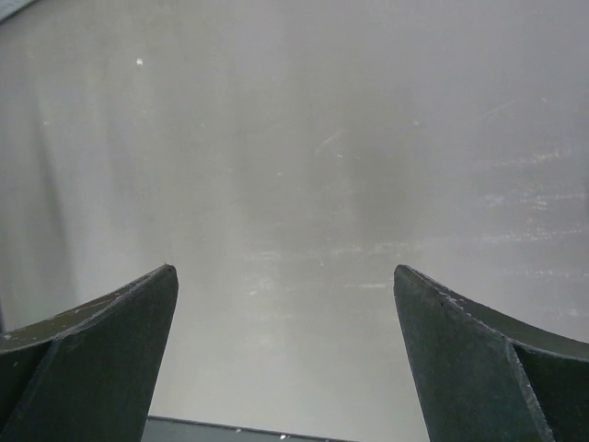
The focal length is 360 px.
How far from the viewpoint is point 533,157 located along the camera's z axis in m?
0.25

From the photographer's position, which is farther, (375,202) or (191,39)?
(191,39)

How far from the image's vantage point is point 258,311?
355 millimetres

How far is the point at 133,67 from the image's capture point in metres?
0.38

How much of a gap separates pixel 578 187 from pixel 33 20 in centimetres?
58.9

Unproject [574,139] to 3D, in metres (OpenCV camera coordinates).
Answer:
(0.189, -0.057, 0.240)

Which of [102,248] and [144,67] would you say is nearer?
[144,67]

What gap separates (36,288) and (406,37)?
54.8 centimetres

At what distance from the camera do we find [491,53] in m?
0.25

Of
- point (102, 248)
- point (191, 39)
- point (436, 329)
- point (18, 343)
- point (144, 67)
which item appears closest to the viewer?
point (18, 343)

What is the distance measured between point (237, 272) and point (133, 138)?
188mm

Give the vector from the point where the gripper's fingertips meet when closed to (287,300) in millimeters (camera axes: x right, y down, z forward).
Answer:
(-3, 52, 192)

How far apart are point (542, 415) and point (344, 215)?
9.83 inches

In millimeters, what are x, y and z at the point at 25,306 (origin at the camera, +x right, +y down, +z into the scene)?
(-385, 117, 510)

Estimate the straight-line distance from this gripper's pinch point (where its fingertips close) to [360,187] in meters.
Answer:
0.17

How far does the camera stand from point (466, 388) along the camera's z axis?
0.09 m

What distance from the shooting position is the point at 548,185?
24.9 centimetres

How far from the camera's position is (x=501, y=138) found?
257 millimetres

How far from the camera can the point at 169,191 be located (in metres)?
0.38

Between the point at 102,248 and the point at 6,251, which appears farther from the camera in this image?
the point at 6,251

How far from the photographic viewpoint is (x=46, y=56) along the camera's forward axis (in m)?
0.43

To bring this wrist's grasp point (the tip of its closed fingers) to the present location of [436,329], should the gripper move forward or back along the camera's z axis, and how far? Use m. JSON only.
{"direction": "back", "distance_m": 0.043}

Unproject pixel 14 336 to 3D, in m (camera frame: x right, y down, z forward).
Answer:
(-0.062, 0.025, 0.079)

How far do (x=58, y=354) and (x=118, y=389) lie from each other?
0.03 m

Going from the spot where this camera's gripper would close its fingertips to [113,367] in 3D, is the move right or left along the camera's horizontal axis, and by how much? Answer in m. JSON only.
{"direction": "left", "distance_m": 0.045}

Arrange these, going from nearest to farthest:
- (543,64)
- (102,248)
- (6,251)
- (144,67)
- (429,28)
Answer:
(543,64)
(429,28)
(144,67)
(102,248)
(6,251)
